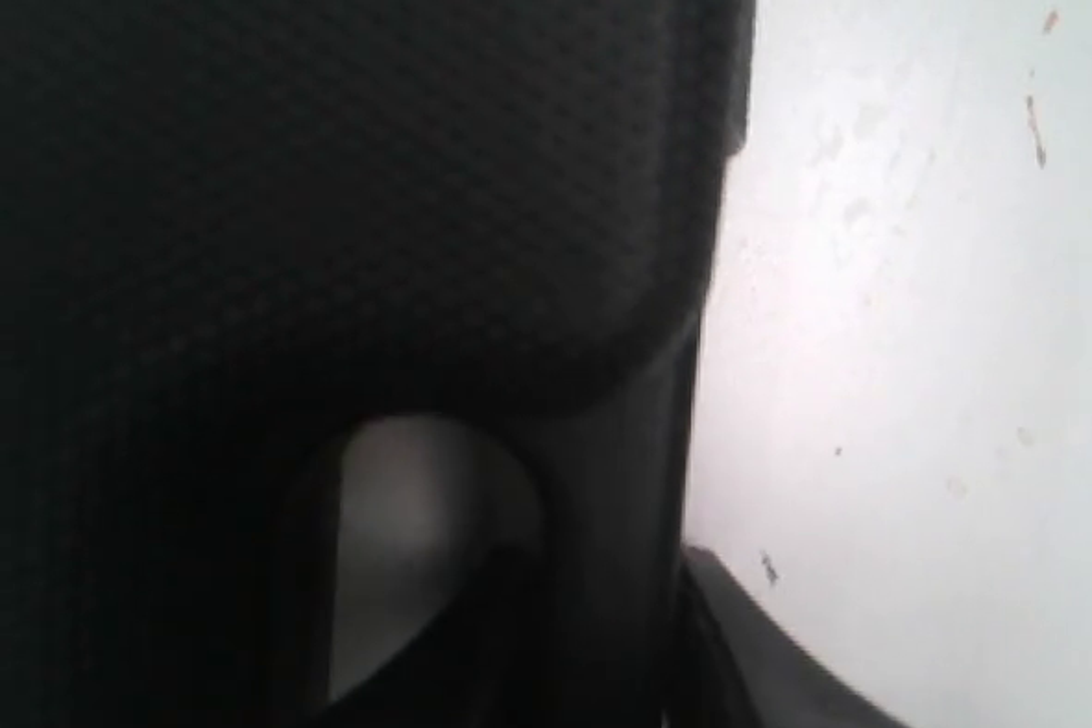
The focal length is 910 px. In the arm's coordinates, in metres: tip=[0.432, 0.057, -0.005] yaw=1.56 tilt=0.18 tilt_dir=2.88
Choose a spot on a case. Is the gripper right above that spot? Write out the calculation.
Case: at (370, 222)
Where the gripper would land: (601, 662)
Error right in the picture ~ -0.022 m
Error up in the picture ~ 0.056 m
Picture right, in the arm's axes = (cos(yaw), sin(yaw)) = (cos(1.56), sin(1.56)) = (0.011, 1.000)
Picture up, in the arm's axes = (-sin(yaw), cos(yaw)) = (-1.000, 0.011)
Move = error right * picture right + error up * picture up = -0.022 * (0.011, 1.000) + 0.056 * (-1.000, 0.011) = (-0.056, -0.021) m
Target = tip + move = (0.432, 0.057) + (-0.056, -0.021) = (0.376, 0.036) m
Length of the move = sqrt((-0.056)**2 + (-0.021)**2) = 0.060 m
Lined up (within 0.02 m)? 0.060 >= 0.02, so no
